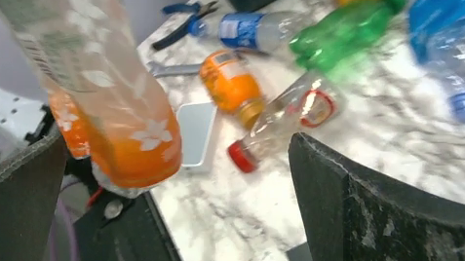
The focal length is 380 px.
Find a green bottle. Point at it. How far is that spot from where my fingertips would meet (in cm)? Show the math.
Where the fingertips would meet: pixel (176, 141), depth ≈ 14.9 cm
Green bottle: pixel (351, 29), depth ≈ 45.8 cm
Ahead = object depth − fingertip depth = 45.8 − 14.9 = 30.9 cm
Right of the fingertips ≈ 19.9 cm
Down from the fingertips ≈ -9.4 cm
Total distance = √(ahead² + right² + down²) = √(30.9² + 19.9² + (-9.4)²) = 37.9 cm
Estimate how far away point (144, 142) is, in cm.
13.5
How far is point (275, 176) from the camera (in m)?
0.457
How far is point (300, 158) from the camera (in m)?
0.131
